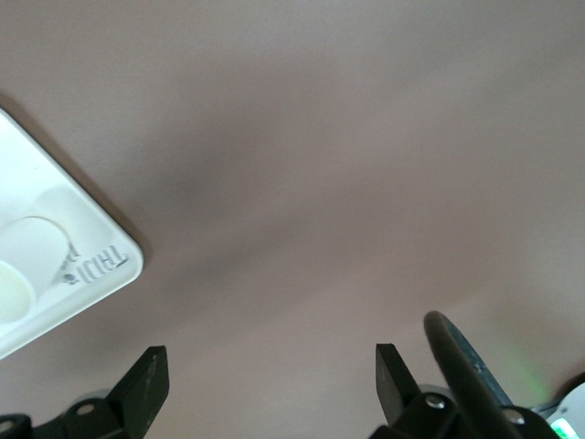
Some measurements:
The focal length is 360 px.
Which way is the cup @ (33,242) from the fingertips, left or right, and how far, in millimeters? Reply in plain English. The lateral shift required before the jaws line up with the cup @ (33,242) is 226 millimeters left.
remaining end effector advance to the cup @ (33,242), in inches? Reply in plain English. The cup @ (33,242) lies ahead of the gripper tips, along the gripper axis, by 6.4 inches.
